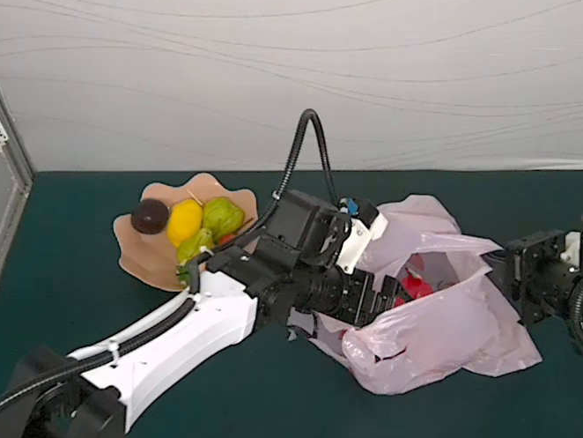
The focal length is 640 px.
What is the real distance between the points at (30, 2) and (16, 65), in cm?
12.7
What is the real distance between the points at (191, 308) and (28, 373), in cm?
14.1
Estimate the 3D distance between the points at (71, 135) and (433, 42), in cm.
67.3
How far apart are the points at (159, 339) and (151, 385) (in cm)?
3.7
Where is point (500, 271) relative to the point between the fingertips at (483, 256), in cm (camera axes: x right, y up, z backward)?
-0.1, -1.6, 7.4
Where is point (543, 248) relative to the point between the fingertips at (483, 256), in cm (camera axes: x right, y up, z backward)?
4.1, 1.2, 9.6
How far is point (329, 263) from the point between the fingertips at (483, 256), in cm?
21.5
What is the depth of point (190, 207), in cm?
111.8
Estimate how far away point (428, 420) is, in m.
0.937
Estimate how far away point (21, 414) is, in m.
0.476
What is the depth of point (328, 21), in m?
1.011
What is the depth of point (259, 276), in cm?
63.1
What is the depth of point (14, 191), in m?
1.248
